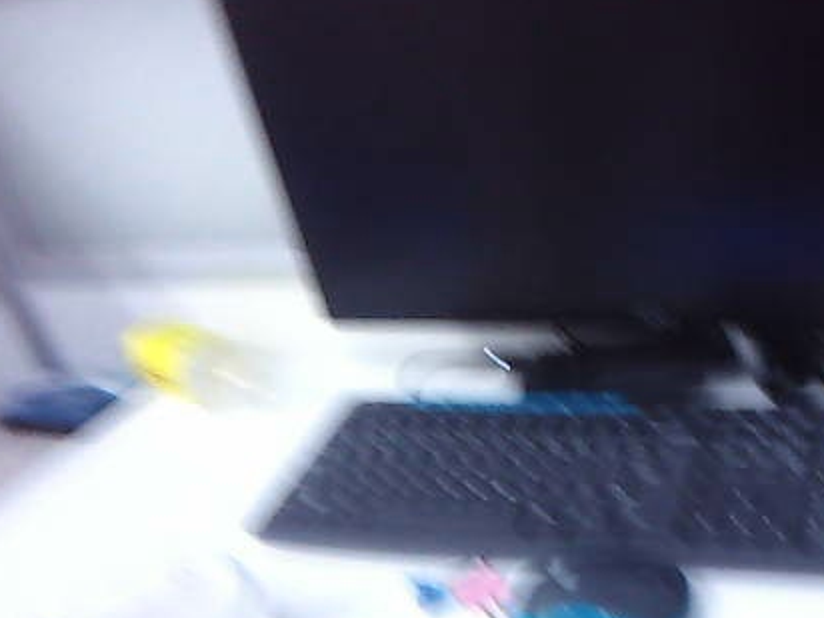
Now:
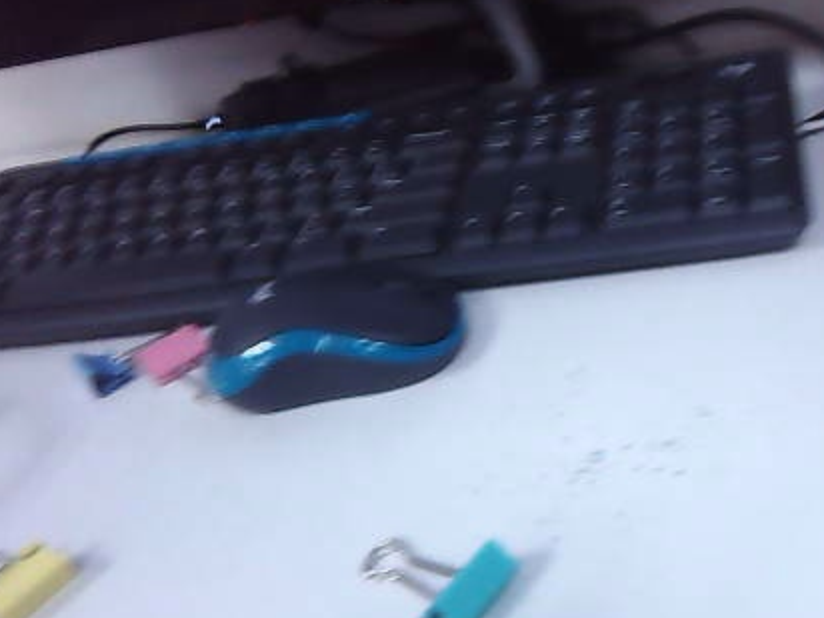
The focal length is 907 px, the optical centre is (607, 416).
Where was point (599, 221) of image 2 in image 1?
[800, 535]
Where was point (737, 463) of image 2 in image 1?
out of view
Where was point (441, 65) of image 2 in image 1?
[681, 352]
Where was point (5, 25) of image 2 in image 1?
[375, 295]
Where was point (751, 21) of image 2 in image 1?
out of view
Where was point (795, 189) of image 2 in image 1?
out of view
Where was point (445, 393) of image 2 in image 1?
out of view
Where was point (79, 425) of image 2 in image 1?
out of view
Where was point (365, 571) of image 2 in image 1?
out of view
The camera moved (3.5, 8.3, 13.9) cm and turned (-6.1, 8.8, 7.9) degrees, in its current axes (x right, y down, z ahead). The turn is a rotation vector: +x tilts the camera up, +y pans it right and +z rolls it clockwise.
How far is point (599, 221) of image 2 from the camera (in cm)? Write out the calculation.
In image 1: (800, 535)
Lens distortion: small
Corrected for the turn = (800, 535) rotated by (6.1, -8.8, -7.9) degrees = (665, 419)
Parallax in y = 419 − 221 = 198 px
Pixels from centre = 419 − 416 = 3 px
Depth = (focal length × move down − pixels from centre × move ahead) / parallax = (907 × 8.3 − 3 × 13.9) / 198 = (7528.1 − 41.7) / 198 = 7486.4 / 198 = 37.8 cm
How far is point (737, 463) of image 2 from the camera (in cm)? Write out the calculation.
In image 1: out of view, so can't triangulate
Estimated depth ≈ 27.7 cm
